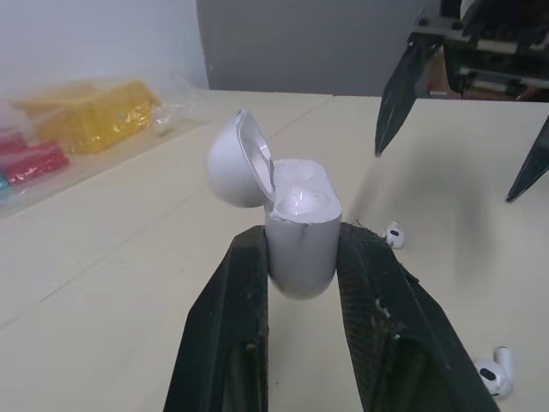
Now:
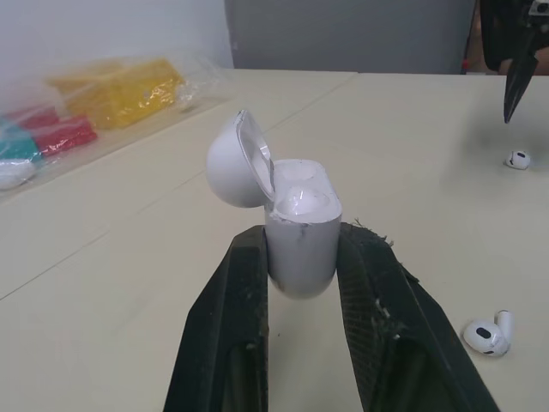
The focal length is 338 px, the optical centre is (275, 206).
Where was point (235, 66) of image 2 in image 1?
[211, 88]
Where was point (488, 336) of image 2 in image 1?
[492, 377]
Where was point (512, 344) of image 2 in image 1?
[515, 384]
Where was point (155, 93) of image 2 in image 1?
[131, 116]
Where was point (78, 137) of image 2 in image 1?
[49, 165]
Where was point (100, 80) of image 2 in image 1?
[72, 104]
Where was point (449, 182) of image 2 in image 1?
[433, 209]
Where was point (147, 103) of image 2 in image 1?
[122, 127]
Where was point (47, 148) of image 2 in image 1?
[14, 177]
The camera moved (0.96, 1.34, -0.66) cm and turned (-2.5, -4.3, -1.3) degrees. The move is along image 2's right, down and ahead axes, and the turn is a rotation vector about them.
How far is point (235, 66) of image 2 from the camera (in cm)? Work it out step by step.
In image 1: (211, 88)
Lens distortion: small
Without the rotation = (211, 88) rotated by (2.5, 4.3, 1.3) degrees = (239, 71)
Parallax in y = 71 - 66 = 5 px, too small to triangulate
Depth by eye ≈ 88.2 cm
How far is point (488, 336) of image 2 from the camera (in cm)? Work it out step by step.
In image 1: (492, 377)
Lens distortion: small
Without the rotation = (492, 377) rotated by (2.5, 4.3, 1.3) degrees = (520, 372)
Parallax in y = 372 - 336 = 36 px
Pixels from centre = 372 - 206 = 166 px
Depth = (focal length · move down - pixels from centre · move ahead) / parallax = (338 · 1.34 - 166 · (-0.66)) / 36 = (452.92 - (-109.56)) / 36 = 562.48 / 36 = 15.6 cm
